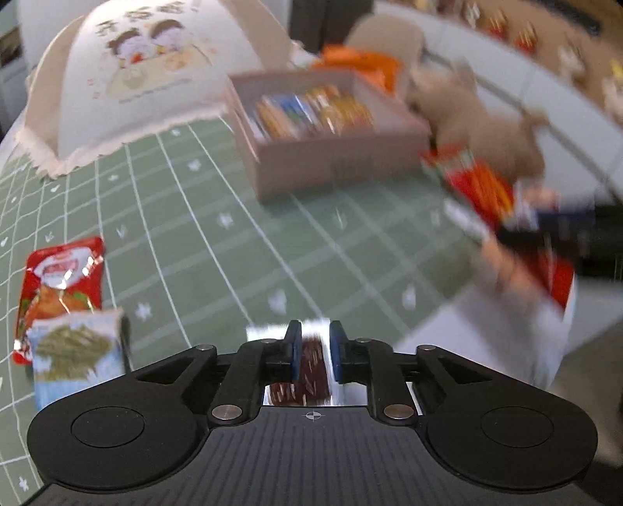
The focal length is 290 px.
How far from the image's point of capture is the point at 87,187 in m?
0.280

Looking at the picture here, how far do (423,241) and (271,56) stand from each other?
56.1 cm

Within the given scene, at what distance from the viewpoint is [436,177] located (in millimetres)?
342

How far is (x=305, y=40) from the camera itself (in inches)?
61.29

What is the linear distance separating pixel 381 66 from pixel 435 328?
425 millimetres

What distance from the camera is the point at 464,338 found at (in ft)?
0.701

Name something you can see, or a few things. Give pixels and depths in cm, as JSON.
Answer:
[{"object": "green checked tablecloth", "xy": [234, 241], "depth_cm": 25.1}]

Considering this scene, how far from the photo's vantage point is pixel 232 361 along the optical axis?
0.281 ft

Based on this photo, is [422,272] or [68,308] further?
[422,272]

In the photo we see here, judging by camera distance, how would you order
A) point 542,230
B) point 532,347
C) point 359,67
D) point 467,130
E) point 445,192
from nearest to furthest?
1. point 542,230
2. point 532,347
3. point 467,130
4. point 445,192
5. point 359,67

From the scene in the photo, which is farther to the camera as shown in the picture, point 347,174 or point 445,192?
point 445,192

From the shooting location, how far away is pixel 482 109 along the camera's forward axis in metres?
0.313

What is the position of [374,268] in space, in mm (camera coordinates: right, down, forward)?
(53, 10, 248)

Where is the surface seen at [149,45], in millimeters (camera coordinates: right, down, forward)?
(-252, -327, 307)

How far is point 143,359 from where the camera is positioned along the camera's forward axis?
0.180 meters

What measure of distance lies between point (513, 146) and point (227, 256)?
30.5 cm

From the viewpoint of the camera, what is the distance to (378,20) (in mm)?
981

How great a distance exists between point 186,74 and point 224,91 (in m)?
0.069
